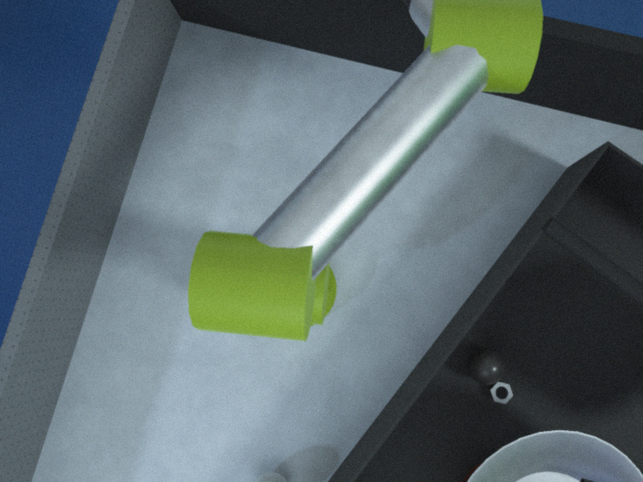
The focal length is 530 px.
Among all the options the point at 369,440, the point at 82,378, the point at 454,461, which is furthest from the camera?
the point at 82,378

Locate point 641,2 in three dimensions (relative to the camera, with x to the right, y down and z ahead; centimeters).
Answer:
(104.5, -78.0, 171.4)

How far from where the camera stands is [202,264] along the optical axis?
0.404m

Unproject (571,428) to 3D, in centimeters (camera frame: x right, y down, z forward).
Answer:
(33.0, 24.7, 69.2)

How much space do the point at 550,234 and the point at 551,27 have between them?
22.9cm

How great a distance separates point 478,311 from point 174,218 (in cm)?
44.2

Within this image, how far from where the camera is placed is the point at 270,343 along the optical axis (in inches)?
28.92

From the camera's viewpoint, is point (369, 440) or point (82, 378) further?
point (82, 378)

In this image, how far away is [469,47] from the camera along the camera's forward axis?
17.87 inches

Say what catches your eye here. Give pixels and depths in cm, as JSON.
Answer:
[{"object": "nut", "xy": [506, 395], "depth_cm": 69.3}]

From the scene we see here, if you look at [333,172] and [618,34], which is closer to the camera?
[333,172]

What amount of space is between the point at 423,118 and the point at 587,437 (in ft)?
1.351

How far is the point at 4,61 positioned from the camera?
1.839 metres

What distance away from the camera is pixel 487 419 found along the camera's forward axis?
0.701m

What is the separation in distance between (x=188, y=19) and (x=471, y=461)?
74.9 cm

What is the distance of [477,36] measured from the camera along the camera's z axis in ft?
1.479

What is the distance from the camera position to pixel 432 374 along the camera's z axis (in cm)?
59.9

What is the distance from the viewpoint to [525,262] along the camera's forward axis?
0.722m
